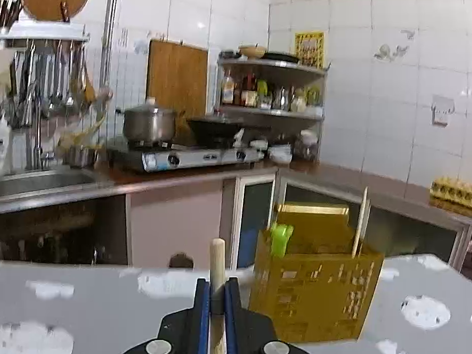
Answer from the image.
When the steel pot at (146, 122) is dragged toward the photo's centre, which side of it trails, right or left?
left
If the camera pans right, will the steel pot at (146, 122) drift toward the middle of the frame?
no
